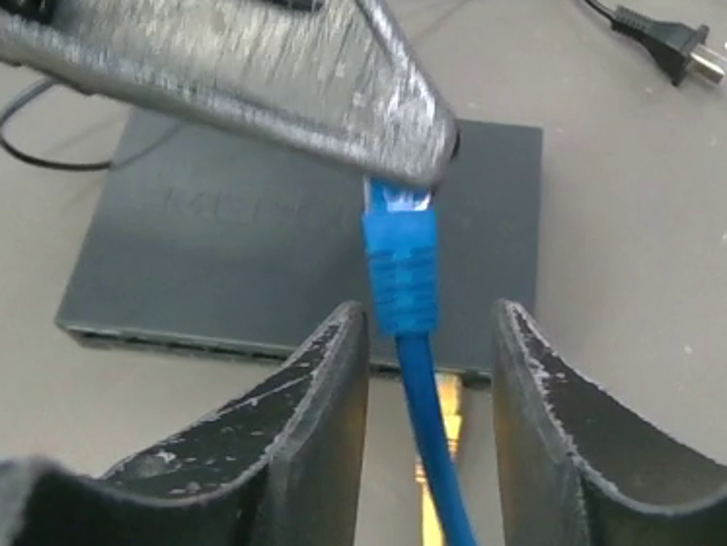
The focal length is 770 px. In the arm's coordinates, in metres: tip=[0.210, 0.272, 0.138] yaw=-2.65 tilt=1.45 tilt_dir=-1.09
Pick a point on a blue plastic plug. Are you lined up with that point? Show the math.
Blue plastic plug: pixel (402, 258)
Where the gripper would land if it went straight down: (431, 320)
Gap right in the image ≈ -0.006 m
Gap up in the image ≈ 0.002 m
Image right, in the arm's axes = (cos(yaw), sin(yaw)) = (cos(-2.65), sin(-2.65)) = (-0.882, -0.472)
Image up, in the arm's axes = (-sin(yaw), cos(yaw)) = (0.472, -0.882)
Move = gap right × image right + gap up × image up = -0.006 × (-0.882, -0.472) + 0.002 × (0.472, -0.882) = (0.006, 0.001) m
Target = tip + move = (0.210, 0.272) + (0.006, 0.001) = (0.216, 0.273) m
Length of the move = √(0.006² + 0.001²) = 0.006 m
Lined up (within 0.02 m)? 0.006 < 0.02, so yes
